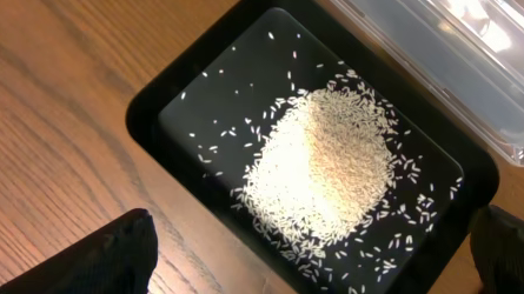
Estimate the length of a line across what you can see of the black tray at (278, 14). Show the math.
Physical span ≈ 28.4 cm
Edges: (195, 42), (442, 269)
Span in pixels = √((442 − 195)² + (269 − 42)²) = 335 px
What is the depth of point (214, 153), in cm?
33.3
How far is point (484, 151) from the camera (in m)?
0.332
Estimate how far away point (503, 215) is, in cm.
8.4
